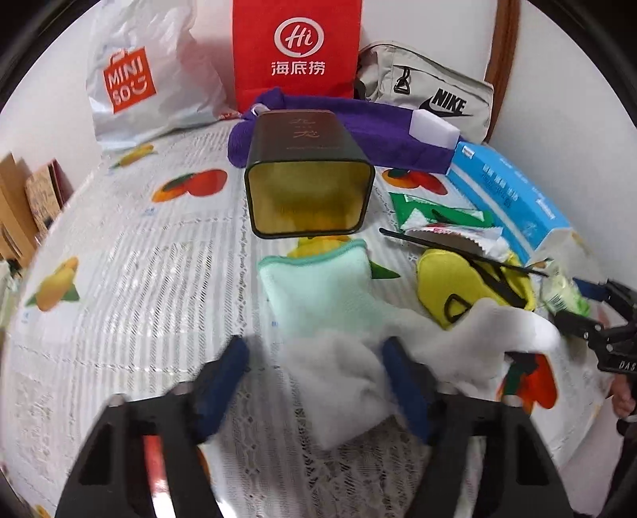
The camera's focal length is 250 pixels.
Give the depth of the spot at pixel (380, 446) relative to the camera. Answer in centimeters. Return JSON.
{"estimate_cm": 9.5}
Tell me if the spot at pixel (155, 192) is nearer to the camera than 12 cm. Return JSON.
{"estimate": false}
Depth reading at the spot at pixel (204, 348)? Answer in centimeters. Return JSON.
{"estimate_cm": 12.0}
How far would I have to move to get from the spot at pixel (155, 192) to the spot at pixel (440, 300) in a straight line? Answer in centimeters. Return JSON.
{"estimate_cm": 27.4}
